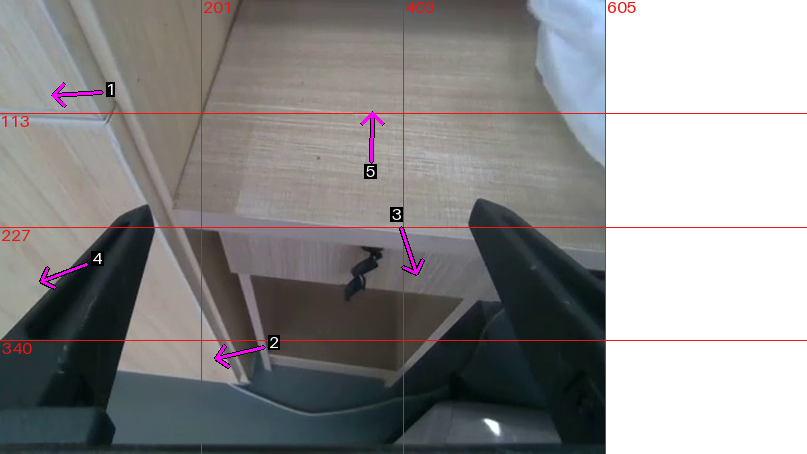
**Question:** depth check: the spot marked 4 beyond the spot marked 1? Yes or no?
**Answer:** yes

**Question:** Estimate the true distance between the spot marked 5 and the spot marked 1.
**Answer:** 267 millimetres

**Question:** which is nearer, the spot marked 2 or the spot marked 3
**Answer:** the spot marked 3

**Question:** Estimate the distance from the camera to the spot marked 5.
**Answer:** 389 millimetres

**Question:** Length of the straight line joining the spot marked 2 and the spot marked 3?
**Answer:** 404 millimetres

